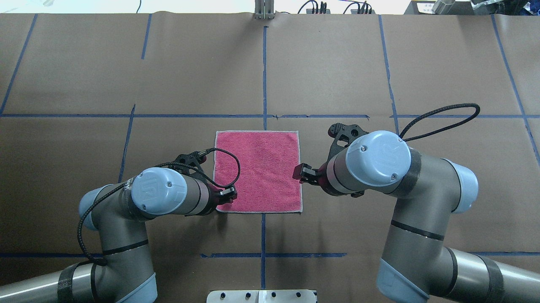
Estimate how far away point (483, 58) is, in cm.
97.8
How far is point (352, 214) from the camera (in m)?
0.796
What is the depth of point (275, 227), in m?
0.786
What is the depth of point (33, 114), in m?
0.895
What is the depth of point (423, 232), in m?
0.415
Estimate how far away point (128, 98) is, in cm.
91.4
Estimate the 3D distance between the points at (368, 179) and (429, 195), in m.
0.094
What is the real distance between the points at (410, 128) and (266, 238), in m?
0.535
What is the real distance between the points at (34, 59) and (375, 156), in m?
1.124
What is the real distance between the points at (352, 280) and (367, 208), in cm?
19.0
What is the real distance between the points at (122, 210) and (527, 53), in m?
1.287
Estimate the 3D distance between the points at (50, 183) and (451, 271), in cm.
95.9
